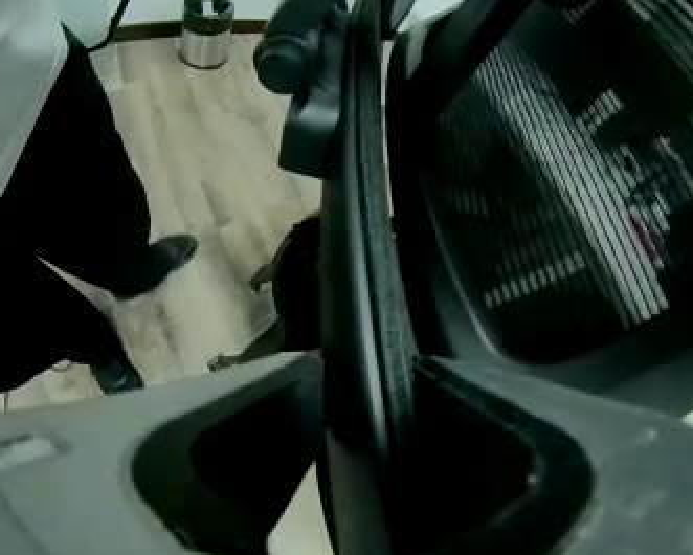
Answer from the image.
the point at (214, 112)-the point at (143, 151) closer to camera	the point at (143, 151)
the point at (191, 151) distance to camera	1200 millimeters
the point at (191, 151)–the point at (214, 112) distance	265 millimeters
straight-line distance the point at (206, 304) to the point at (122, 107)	961 millimeters
